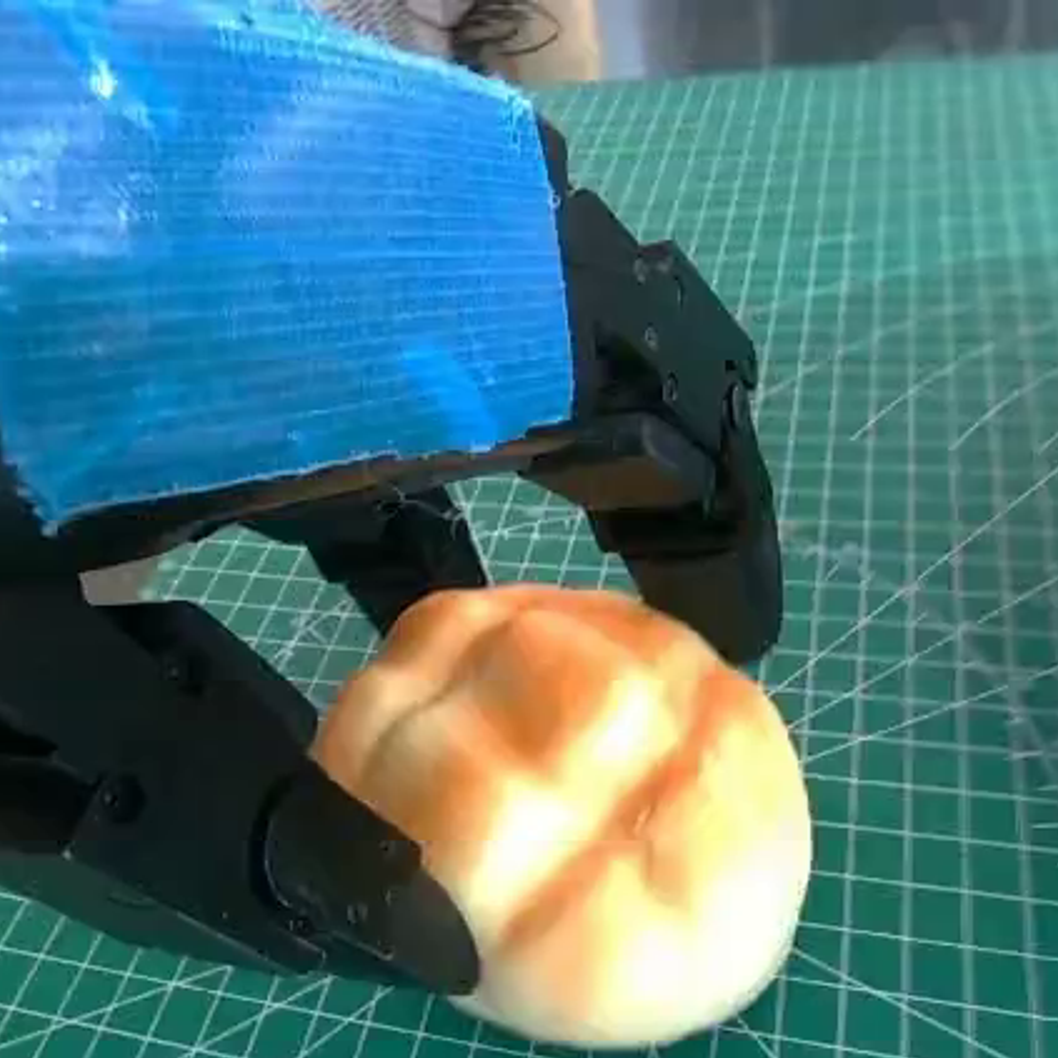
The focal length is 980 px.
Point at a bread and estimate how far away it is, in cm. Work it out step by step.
Pixel: (596, 786)
Opposite edges: (463, 591), (714, 1021)
Size in pixels = sqrt((714 - 463)**2 + (1021 - 591)**2) = 498 px
True size ~ 6.9 cm
Depth = focal length * true size / size in pixels = 980 * 6.9 / 498 = 13.6 cm
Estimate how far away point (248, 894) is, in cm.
8.4
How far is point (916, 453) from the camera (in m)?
0.237
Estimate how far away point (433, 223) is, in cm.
7.3
